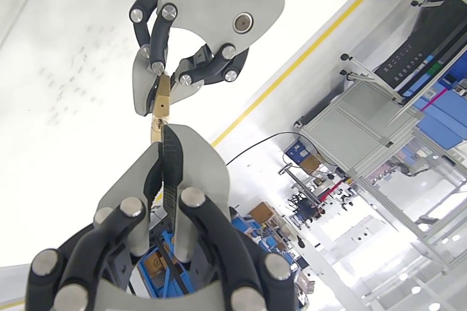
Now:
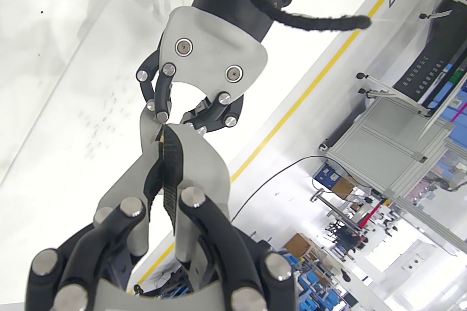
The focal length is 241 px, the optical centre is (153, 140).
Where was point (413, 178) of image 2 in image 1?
[377, 160]
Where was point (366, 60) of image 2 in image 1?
[353, 42]
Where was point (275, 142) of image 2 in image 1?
[254, 116]
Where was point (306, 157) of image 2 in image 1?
[281, 132]
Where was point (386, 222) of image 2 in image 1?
[343, 197]
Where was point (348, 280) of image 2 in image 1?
[303, 245]
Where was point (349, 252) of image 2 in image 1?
[307, 221]
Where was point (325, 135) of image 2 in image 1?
[302, 113]
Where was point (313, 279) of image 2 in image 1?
[272, 243]
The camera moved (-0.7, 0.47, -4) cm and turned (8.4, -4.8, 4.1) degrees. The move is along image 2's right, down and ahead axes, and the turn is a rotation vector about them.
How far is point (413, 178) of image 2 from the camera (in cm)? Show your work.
Match in image 1: (377, 160)
Lens distortion: too large to triangulate
Depth ≈ 225.0 cm
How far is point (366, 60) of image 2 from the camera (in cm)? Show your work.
Match in image 1: (353, 42)
Lens distortion: too large to triangulate
Depth ≈ 228.4 cm
